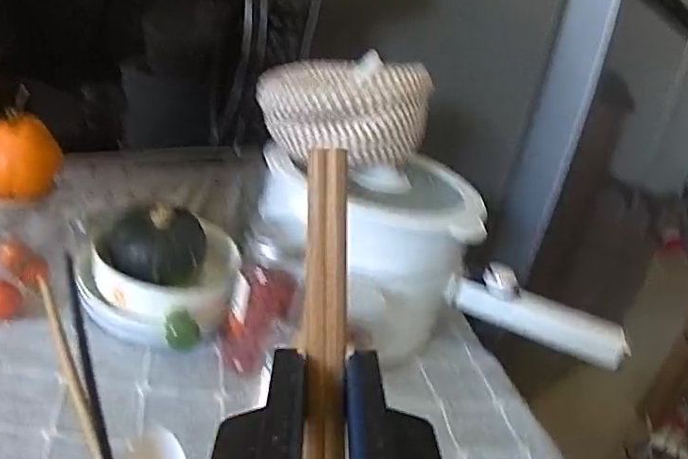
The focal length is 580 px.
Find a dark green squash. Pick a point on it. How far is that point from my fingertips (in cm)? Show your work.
Where the fingertips would meet: at (322, 374), depth ≈ 13.1 cm
Dark green squash: at (158, 245), depth ≈ 53.1 cm
Ahead = object depth - fingertip depth = 53.1 - 13.1 = 40.0 cm
Right of the fingertips ≈ -15.5 cm
Down from the fingertips ≈ -1.4 cm
Distance = √(ahead² + right² + down²) = √(40.0² + (-15.5)² + (-1.4)²) = 42.9 cm
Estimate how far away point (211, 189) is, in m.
0.77
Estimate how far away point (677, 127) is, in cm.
97.3
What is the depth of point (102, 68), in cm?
57.3
